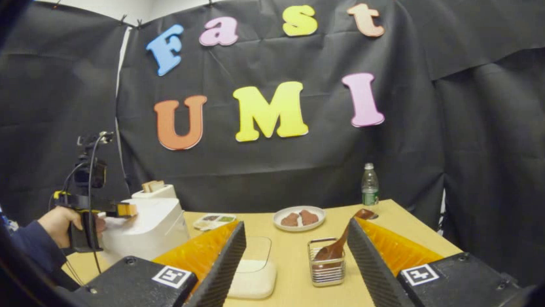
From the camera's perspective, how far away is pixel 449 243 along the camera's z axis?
364 millimetres

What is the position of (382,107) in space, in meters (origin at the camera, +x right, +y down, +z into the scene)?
(0.548, -0.256, 0.920)

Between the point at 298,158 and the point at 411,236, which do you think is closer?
the point at 411,236

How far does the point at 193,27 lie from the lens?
102.1 cm

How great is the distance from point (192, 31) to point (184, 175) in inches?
38.47

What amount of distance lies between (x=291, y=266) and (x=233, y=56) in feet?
3.653

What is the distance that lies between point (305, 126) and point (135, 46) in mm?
1299

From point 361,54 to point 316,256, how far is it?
1079 mm

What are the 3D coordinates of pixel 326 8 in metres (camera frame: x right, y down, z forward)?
(0.297, -0.979, 0.937)

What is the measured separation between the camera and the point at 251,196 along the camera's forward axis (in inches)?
40.52

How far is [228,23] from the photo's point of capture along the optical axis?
1009 mm

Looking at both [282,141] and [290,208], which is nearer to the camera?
[290,208]

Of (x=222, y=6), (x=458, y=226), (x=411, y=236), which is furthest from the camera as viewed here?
(x=222, y=6)

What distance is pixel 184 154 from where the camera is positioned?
103.5 cm

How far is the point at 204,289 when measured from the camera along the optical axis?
7.0 cm

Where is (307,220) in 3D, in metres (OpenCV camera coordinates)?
(0.127, 0.294, 0.754)

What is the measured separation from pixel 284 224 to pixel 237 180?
386 millimetres

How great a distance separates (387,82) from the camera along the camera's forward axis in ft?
2.941

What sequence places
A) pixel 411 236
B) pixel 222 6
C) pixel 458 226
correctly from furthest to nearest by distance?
pixel 222 6
pixel 458 226
pixel 411 236

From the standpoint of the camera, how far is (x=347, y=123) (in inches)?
37.71

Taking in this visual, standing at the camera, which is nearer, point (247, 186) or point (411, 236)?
point (411, 236)

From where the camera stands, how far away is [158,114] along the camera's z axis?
1.040 metres

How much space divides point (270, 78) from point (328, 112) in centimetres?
35.9
